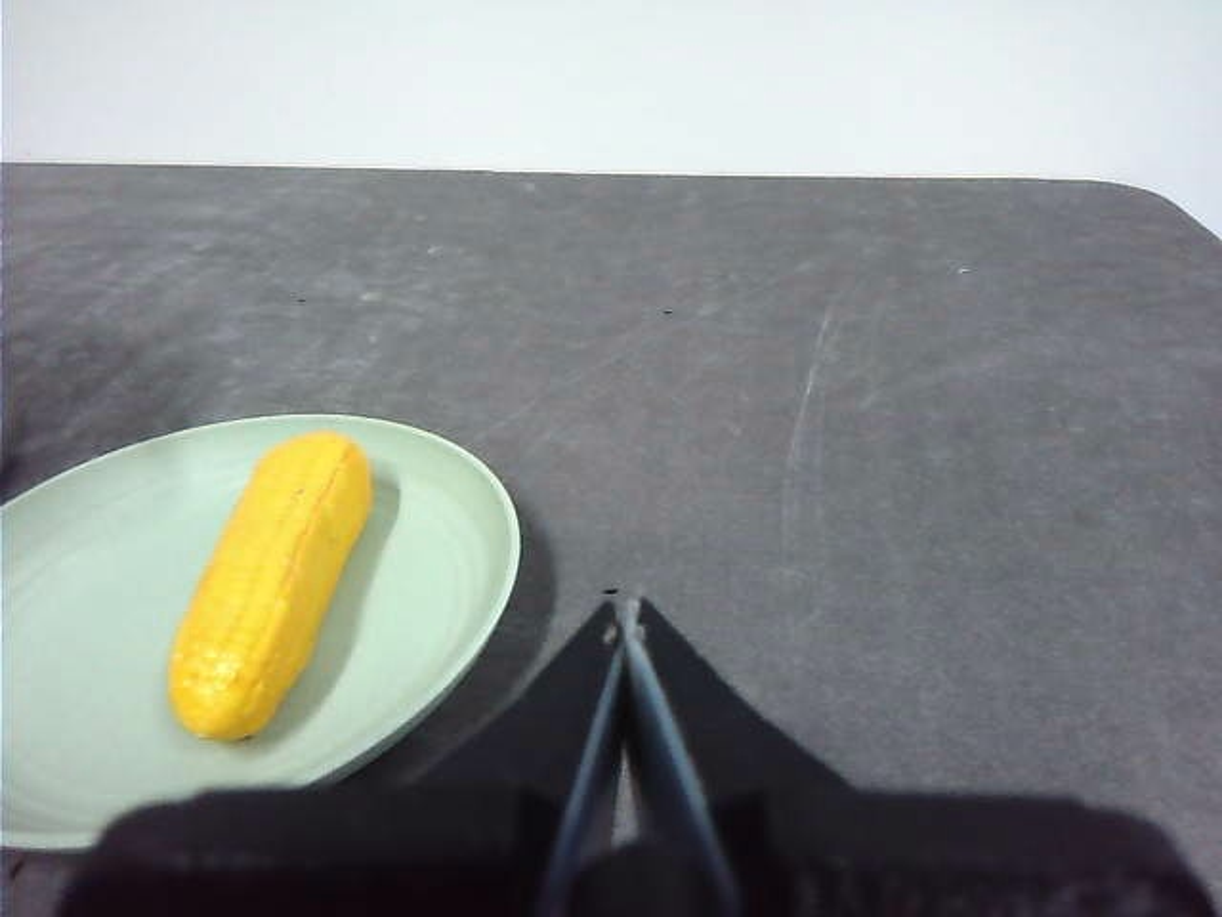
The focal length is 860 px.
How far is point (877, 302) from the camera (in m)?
0.514
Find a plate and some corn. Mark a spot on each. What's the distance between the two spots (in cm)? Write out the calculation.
Plate: pixel (107, 543), depth ≈ 32.5 cm
Corn: pixel (249, 631), depth ≈ 24.6 cm
Gap in the image plane ≈ 8.9 cm
Depth gap = 32.5 − 24.6 = 7.9 cm
Straight-line distance = √(gap in the image plane² + depth gap²) = √(8.9² + 7.9²) = 11.9 cm
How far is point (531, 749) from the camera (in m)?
0.086
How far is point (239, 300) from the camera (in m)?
0.527
